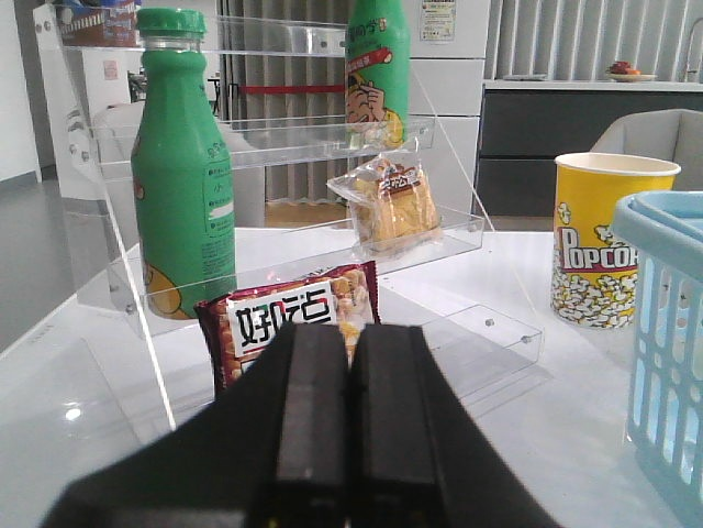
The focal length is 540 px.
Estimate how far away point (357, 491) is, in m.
0.070
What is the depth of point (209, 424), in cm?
7.7
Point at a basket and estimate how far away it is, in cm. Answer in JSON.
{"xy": [660, 222], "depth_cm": 32.0}
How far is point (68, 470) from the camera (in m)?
0.376
